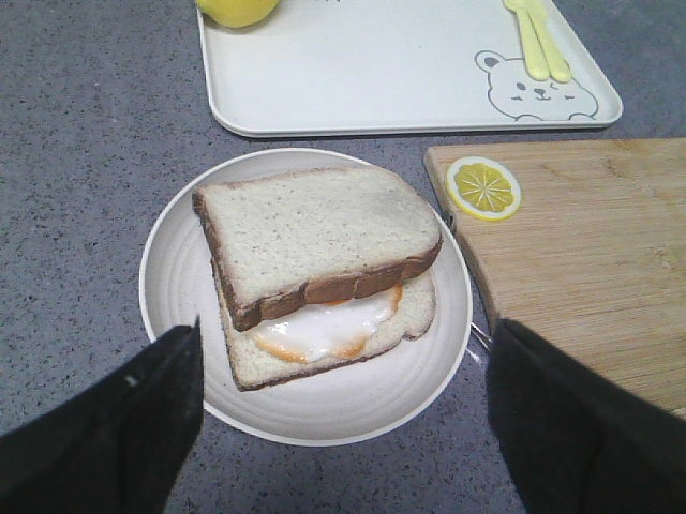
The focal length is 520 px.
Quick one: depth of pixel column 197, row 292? 320 millimeters
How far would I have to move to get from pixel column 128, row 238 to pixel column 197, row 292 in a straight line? 60 millimeters
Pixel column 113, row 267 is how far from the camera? 322 millimeters
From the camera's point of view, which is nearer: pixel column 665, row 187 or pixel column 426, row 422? pixel column 426, row 422
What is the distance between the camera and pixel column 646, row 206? 420 millimeters
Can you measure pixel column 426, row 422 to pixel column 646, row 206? 259 millimeters
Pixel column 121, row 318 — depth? 306 millimeters
